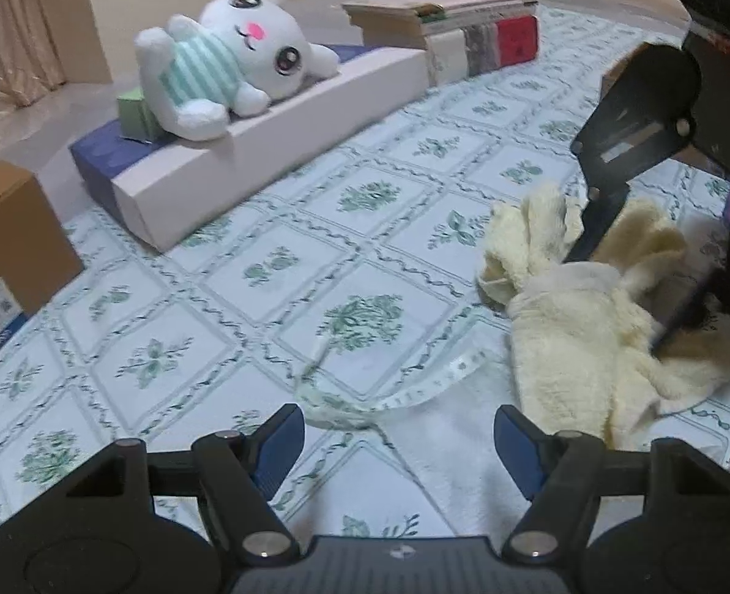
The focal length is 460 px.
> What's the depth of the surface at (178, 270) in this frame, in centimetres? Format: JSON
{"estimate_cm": 32.0}
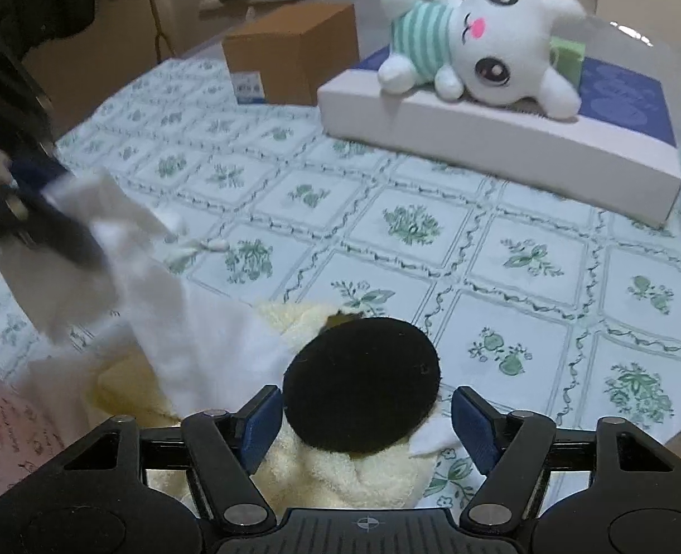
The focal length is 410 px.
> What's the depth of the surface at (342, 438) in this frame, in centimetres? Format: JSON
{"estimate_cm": 18.9}
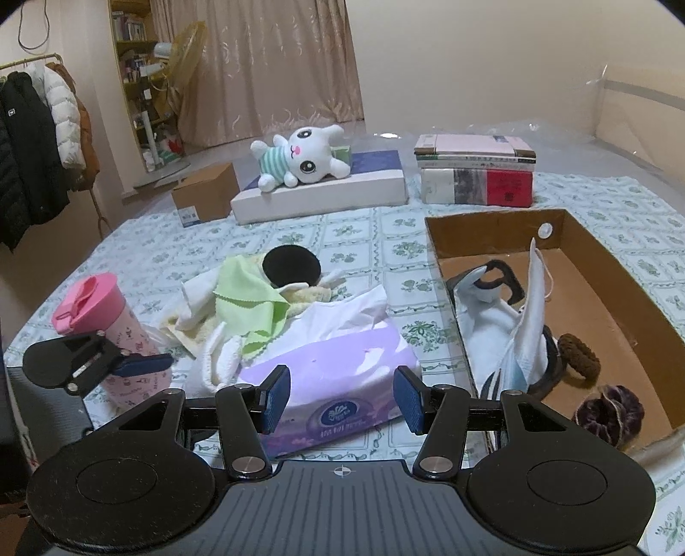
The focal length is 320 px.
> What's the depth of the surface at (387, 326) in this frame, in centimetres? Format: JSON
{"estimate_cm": 24.8}
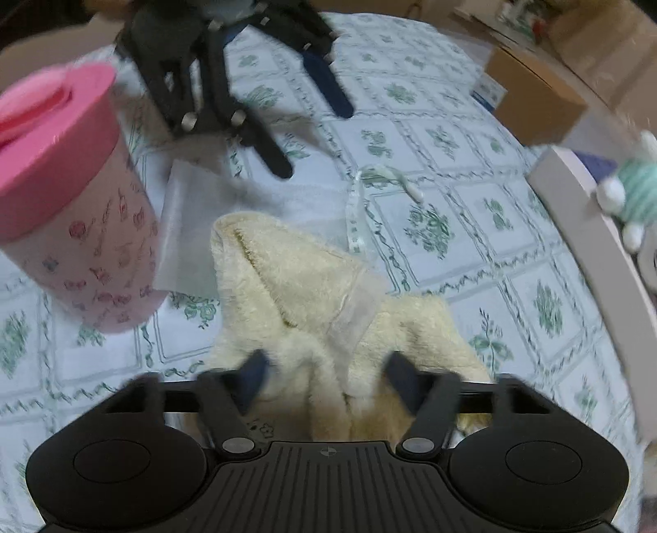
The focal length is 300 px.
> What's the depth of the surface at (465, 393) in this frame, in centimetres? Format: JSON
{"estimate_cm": 7.6}
